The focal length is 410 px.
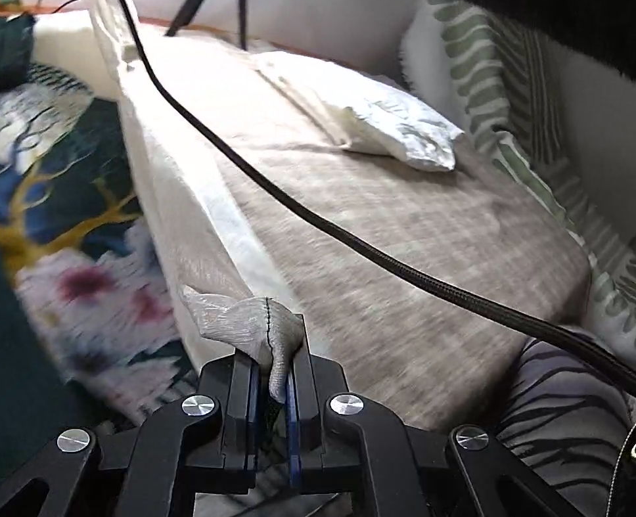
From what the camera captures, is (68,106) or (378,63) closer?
(68,106)

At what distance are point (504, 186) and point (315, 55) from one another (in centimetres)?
43.1

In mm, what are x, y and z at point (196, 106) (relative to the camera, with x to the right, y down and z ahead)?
(-102, -129, 318)

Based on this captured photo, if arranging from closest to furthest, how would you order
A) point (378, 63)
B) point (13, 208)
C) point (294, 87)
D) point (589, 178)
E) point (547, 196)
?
point (13, 208) < point (294, 87) < point (547, 196) < point (378, 63) < point (589, 178)

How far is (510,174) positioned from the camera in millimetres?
712

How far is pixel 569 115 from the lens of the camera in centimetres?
114.3

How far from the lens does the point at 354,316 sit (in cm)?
22.2

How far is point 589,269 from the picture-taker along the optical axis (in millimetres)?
546

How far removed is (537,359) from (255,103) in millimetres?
338

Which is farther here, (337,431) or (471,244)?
(471,244)

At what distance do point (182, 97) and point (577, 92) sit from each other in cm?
138.3

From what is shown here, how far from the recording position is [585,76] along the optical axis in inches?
43.78

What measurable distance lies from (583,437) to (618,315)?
0.467 m

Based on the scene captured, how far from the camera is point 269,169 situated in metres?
0.289

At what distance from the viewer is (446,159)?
0.460 metres

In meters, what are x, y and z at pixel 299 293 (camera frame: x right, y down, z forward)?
(-0.010, 0.018, 0.215)

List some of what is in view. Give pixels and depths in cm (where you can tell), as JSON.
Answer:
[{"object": "black cable", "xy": [345, 238]}, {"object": "folded white garment", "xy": [378, 114]}, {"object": "checked bed cover", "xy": [384, 218], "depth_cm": 31.9}]

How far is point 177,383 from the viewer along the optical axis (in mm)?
147
